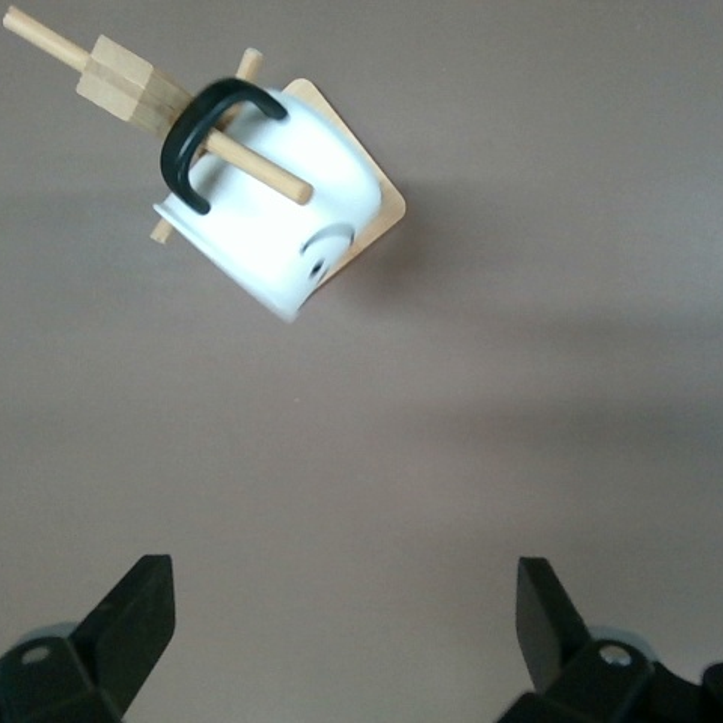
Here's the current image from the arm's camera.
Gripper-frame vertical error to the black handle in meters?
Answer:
up by 0.163
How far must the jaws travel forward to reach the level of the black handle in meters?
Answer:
0.100
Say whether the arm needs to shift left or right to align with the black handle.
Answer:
left
